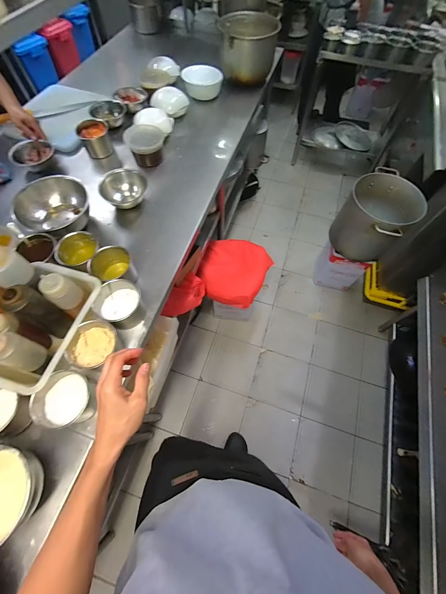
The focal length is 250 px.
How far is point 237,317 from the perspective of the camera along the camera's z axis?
5.393 feet

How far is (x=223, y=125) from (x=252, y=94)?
1.151 feet

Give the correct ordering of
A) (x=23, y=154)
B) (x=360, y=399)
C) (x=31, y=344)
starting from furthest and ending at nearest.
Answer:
1. (x=360, y=399)
2. (x=23, y=154)
3. (x=31, y=344)

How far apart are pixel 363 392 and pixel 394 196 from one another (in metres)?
1.072

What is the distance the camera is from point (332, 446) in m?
1.361

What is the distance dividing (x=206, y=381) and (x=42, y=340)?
3.242 feet

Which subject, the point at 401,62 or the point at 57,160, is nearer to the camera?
the point at 57,160

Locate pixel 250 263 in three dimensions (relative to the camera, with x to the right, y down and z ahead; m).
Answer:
(0.140, -0.170, 1.263)

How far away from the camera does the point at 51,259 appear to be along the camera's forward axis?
2.360 feet

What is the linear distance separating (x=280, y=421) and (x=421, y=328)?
2.792ft

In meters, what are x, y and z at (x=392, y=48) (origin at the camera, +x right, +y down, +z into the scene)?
(1.009, -1.479, 1.476)

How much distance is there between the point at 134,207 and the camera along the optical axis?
0.918 meters

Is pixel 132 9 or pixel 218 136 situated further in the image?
pixel 132 9

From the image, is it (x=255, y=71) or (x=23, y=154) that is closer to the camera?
(x=23, y=154)

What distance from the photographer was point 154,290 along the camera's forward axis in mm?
747

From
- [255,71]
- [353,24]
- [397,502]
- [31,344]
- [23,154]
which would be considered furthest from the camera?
[353,24]

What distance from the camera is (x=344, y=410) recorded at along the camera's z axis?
4.662 ft

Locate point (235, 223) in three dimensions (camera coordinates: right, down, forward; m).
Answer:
(0.098, -0.593, 2.003)

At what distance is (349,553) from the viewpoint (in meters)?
0.590

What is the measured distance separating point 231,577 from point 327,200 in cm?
233.9

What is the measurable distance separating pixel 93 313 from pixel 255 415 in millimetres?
1130

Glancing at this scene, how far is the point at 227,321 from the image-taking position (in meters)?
1.642

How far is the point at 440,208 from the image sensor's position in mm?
1141
